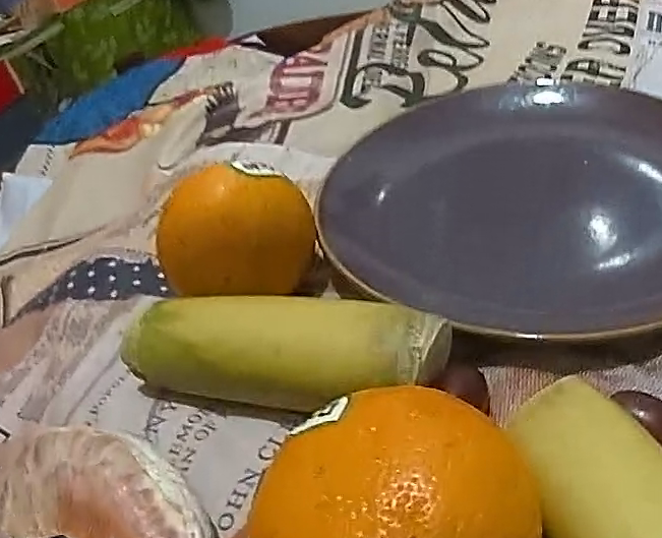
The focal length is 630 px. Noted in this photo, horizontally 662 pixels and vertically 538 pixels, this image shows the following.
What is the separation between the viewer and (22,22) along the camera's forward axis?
1.46 m

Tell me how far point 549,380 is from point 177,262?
0.465 ft

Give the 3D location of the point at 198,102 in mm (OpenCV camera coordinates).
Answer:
(-96, -126, 449)

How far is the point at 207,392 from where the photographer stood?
0.21 meters

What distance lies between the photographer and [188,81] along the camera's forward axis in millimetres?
1039

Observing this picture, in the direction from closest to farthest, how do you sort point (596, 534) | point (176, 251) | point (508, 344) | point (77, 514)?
point (596, 534)
point (77, 514)
point (508, 344)
point (176, 251)

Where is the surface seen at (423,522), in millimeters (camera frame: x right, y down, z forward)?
(17, 46, 107)

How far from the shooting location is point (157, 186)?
400 millimetres

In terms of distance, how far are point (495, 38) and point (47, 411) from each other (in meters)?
0.42

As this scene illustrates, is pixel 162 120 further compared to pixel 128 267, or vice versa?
pixel 162 120

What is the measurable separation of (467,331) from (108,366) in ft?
0.47

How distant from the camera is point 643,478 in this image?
0.12 metres

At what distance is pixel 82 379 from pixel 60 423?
0.02 meters

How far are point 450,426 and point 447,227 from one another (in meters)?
0.15

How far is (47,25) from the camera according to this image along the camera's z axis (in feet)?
4.65

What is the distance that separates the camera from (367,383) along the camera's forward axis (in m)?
0.17

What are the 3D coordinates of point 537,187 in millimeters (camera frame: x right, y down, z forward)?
(91, -39, 273)

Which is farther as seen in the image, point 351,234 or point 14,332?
point 14,332

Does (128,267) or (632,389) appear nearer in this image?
(632,389)

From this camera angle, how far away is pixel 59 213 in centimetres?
43.9

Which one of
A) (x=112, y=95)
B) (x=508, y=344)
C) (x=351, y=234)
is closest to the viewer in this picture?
(x=508, y=344)

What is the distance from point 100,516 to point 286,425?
0.216 feet

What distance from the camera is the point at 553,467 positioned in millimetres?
131
